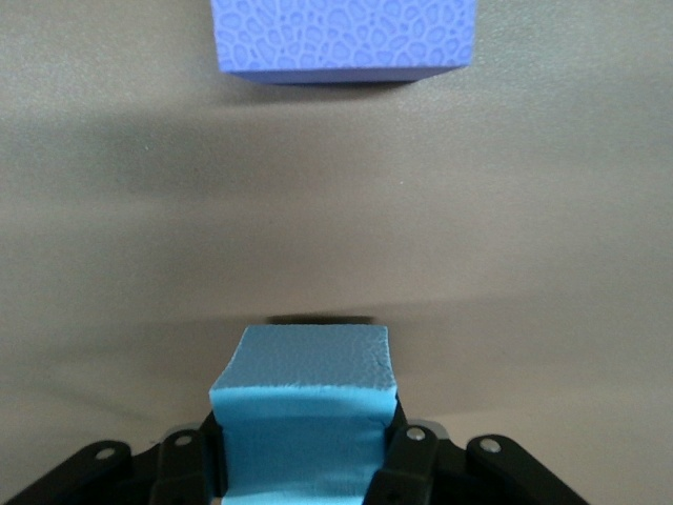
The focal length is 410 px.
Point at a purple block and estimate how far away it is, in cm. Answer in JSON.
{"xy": [345, 38], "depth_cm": 8.5}
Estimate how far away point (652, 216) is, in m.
0.161
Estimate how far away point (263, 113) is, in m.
0.146
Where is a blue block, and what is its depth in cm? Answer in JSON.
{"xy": [305, 405], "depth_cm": 12.6}
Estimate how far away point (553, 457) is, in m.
0.204
